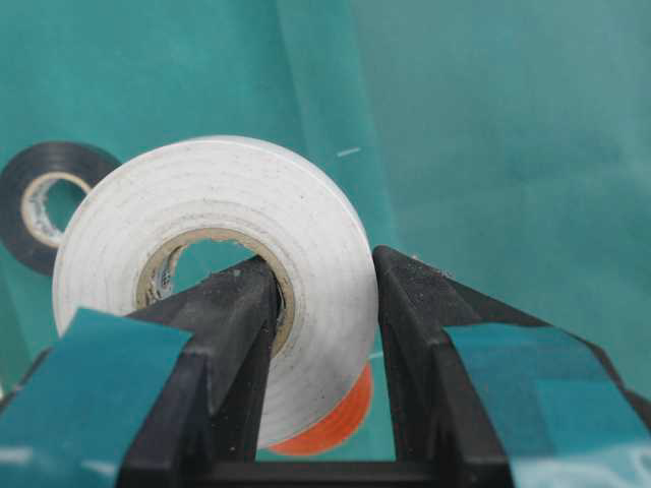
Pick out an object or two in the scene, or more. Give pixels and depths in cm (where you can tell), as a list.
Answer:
- black roll (46, 198): 33.5 cm
- tape (215, 264)
- orange roll (326, 421)

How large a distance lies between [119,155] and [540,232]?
0.745 ft

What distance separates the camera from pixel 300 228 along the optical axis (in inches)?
5.58

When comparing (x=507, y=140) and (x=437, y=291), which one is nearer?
(x=437, y=291)

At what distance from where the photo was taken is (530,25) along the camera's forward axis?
0.331 m

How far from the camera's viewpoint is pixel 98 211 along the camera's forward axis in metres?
0.141

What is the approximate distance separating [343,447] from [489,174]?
6.83 inches

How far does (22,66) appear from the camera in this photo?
1.080 feet

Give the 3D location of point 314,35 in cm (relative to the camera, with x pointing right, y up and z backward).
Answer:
(0.0, 10.3, -32.5)

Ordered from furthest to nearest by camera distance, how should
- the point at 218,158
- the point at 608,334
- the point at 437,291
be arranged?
the point at 608,334 > the point at 218,158 > the point at 437,291

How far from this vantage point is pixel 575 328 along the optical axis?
0.357m

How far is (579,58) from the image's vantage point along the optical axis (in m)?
0.334

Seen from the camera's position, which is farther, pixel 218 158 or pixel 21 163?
pixel 21 163

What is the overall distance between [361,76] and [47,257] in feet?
0.602

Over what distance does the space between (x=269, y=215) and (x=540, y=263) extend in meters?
0.250

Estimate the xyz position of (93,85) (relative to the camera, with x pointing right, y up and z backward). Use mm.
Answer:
(-113, 79, -330)

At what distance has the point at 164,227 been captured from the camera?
14.2cm

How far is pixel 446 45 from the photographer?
0.331 m
